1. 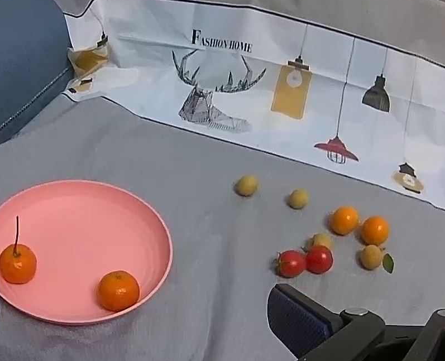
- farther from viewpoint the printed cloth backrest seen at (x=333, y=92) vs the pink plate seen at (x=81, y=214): The printed cloth backrest.
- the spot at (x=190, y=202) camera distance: 53.9 cm.
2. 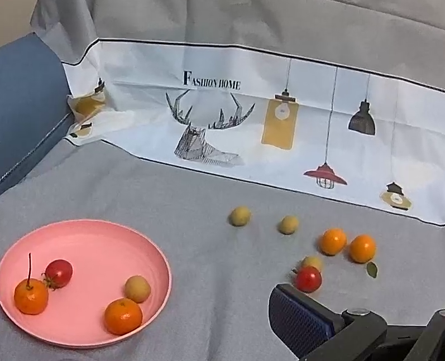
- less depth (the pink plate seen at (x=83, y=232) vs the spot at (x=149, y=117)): The pink plate seen at (x=83, y=232).
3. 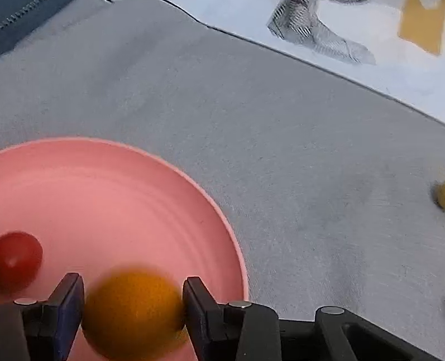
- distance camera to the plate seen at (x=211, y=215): 24.4 cm.
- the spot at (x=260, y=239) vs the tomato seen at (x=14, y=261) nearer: The tomato seen at (x=14, y=261).
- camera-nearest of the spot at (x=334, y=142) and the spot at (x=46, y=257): The spot at (x=46, y=257).
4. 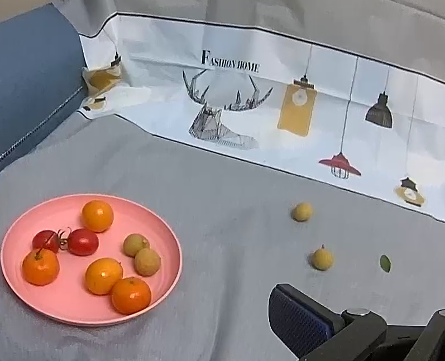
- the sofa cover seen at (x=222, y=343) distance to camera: 39.8 cm.
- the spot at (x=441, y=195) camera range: 70.7 cm.
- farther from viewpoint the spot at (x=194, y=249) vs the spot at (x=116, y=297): The spot at (x=194, y=249).
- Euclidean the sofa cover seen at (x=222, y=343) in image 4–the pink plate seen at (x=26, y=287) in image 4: 21.1 cm.
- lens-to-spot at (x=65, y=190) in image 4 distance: 53.8 cm.
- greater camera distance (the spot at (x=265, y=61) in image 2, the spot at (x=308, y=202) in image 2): The spot at (x=265, y=61) in image 2.
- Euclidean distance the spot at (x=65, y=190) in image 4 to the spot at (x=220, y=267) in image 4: 23.3 cm.
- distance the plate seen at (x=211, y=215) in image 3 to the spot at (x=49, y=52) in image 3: 21.6 cm.
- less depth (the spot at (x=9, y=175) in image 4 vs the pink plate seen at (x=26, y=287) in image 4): The pink plate seen at (x=26, y=287) in image 4.
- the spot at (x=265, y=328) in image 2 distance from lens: 44.8 cm.
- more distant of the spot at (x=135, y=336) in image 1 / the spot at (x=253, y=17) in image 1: The spot at (x=253, y=17) in image 1.
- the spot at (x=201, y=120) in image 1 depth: 70.5 cm.
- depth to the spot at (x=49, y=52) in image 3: 33.4 cm.
